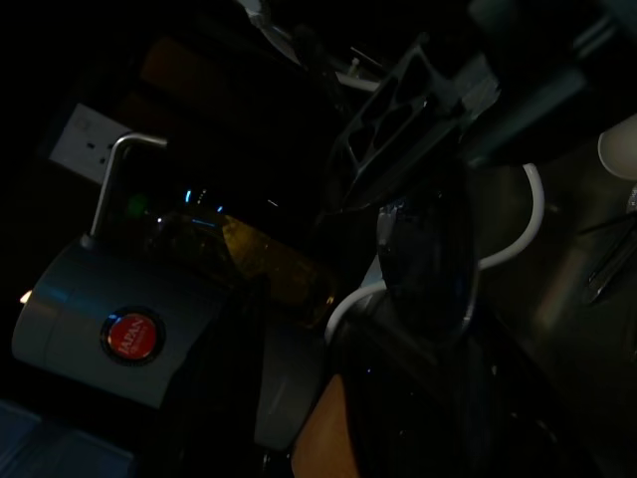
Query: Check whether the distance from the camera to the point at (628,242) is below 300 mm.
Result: No.
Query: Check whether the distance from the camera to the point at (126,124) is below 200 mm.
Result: No.
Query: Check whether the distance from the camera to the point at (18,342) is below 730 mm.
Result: Yes.
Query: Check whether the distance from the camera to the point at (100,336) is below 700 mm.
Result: Yes.
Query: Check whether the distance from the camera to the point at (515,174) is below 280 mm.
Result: No.
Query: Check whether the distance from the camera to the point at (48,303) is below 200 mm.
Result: No.
